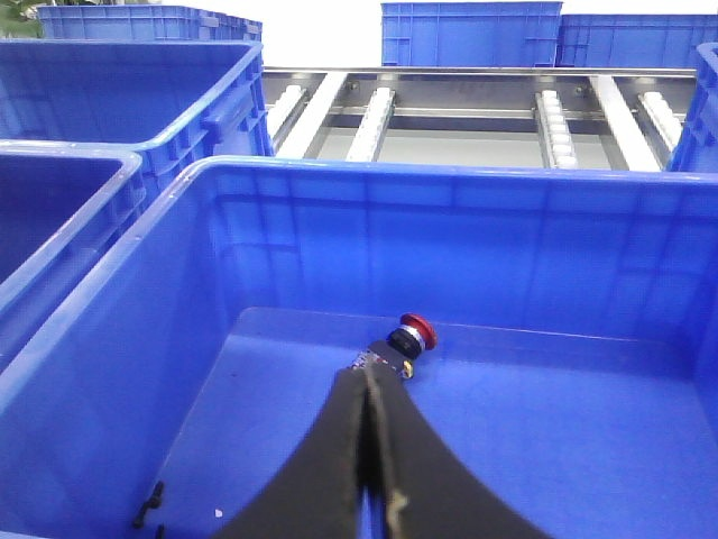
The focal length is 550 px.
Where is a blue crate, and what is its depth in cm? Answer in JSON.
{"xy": [452, 34], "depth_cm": 136.7}
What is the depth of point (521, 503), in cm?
37.7
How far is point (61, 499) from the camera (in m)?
0.303
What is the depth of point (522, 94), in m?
1.063
